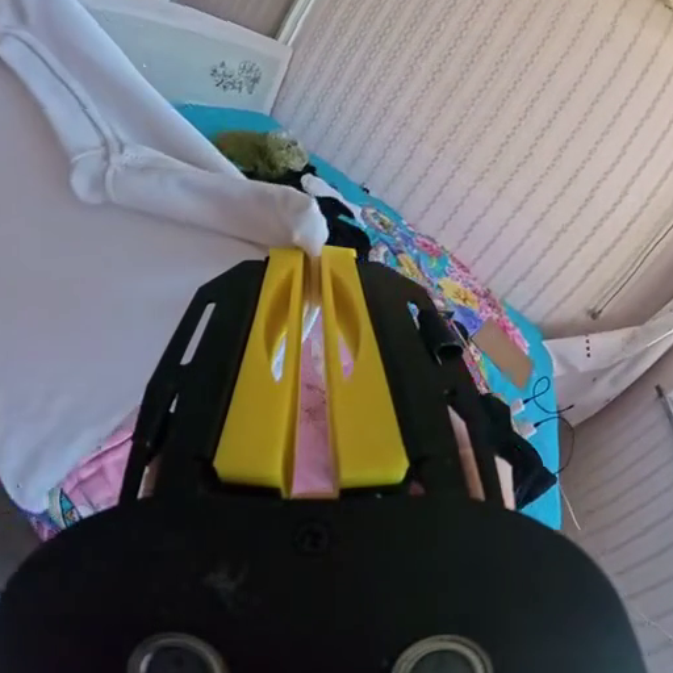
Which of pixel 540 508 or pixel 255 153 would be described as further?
pixel 255 153

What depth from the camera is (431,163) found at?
2185mm

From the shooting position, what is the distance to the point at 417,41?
72.85 inches

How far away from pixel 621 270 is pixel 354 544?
2.649 meters

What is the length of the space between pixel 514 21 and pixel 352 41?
1.125 meters

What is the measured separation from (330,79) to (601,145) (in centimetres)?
189.7

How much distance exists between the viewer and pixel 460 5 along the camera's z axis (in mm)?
1640

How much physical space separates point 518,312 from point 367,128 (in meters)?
1.636

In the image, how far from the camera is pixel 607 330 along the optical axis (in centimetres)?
208.4

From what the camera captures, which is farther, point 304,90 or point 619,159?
point 304,90

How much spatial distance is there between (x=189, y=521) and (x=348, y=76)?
2756 mm

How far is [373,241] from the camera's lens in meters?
1.865

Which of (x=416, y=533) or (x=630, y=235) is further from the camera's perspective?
(x=630, y=235)

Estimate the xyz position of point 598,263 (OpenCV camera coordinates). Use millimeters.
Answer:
(1683, -373, 1993)

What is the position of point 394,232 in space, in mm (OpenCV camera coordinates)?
(359, -617, 2133)

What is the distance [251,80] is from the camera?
206.2 centimetres

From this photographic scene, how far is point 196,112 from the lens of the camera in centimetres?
172.1

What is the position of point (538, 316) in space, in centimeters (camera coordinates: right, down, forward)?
(136.4, -8.4, 230.3)

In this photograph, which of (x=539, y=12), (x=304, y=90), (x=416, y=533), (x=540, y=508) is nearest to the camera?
(x=416, y=533)

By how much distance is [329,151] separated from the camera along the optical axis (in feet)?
7.990

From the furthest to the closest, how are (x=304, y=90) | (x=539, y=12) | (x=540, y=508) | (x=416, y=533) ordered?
(x=304, y=90) → (x=539, y=12) → (x=540, y=508) → (x=416, y=533)

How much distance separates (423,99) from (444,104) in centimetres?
14.6

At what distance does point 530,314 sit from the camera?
232.2 centimetres
